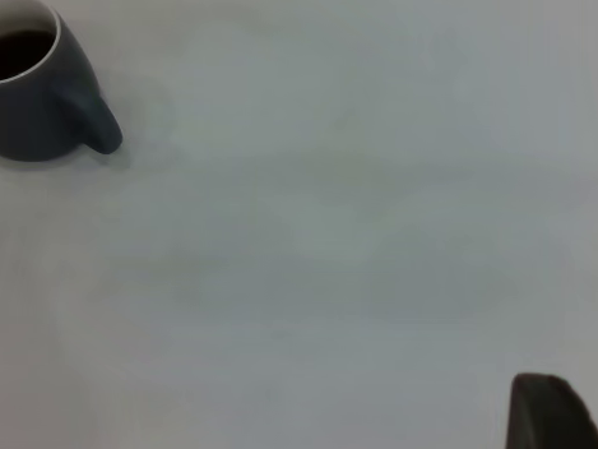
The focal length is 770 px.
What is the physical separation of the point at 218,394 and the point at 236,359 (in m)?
0.025

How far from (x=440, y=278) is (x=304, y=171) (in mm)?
125

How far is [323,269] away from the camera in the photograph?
1.720ft

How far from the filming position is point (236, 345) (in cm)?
49.8

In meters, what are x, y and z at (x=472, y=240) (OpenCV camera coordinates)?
(0.120, 0.011, 0.535)

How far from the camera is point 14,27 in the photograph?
53.6 cm

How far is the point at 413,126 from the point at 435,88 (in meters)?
0.041

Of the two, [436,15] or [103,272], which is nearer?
[103,272]

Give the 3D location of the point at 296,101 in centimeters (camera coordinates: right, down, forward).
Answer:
(-0.2, -9.4, 59.2)

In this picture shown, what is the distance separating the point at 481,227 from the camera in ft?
1.771

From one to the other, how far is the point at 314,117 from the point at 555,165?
0.180 m

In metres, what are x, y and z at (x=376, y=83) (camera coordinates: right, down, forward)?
(0.060, -0.110, 0.601)

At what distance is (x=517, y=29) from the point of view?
62.7 cm

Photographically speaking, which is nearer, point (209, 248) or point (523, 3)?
point (209, 248)

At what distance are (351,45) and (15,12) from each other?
250 mm

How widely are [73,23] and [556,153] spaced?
390 millimetres

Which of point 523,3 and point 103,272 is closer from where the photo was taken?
point 103,272

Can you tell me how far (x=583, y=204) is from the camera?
21.62 inches

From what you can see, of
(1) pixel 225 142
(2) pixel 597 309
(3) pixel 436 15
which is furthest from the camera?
(3) pixel 436 15

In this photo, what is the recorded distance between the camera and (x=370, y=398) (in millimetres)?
482

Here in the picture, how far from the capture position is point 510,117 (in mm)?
585

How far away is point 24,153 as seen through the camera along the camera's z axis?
1.817ft

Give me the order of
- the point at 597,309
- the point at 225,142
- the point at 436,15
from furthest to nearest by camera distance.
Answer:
the point at 436,15, the point at 225,142, the point at 597,309
